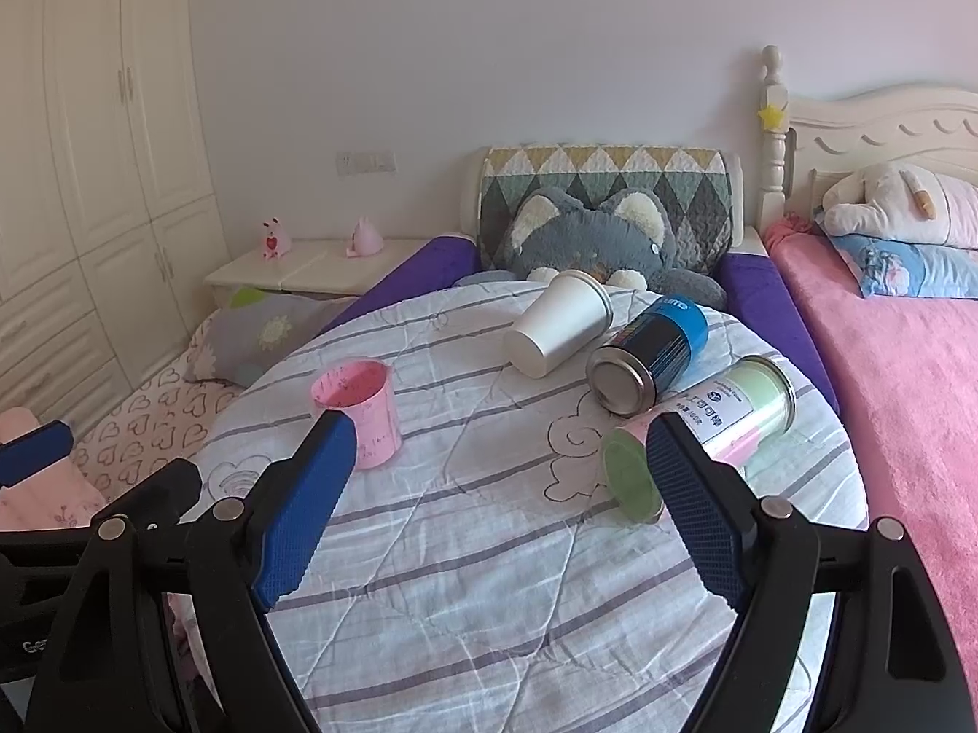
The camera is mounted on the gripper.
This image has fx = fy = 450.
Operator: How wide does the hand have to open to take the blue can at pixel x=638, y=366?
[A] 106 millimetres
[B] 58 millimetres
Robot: [B] 58 millimetres
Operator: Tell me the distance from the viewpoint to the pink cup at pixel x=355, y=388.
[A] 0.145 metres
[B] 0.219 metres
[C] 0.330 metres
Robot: [C] 0.330 metres
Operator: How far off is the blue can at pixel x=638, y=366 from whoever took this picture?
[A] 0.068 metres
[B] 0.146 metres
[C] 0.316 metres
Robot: [C] 0.316 metres
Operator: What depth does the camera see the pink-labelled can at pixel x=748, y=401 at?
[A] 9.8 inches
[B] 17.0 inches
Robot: [A] 9.8 inches
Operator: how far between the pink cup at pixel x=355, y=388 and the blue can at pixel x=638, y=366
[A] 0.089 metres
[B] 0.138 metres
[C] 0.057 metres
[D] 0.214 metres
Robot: [D] 0.214 metres
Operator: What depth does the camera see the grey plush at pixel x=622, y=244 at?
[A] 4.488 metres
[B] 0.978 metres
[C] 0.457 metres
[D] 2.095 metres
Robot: [B] 0.978 metres
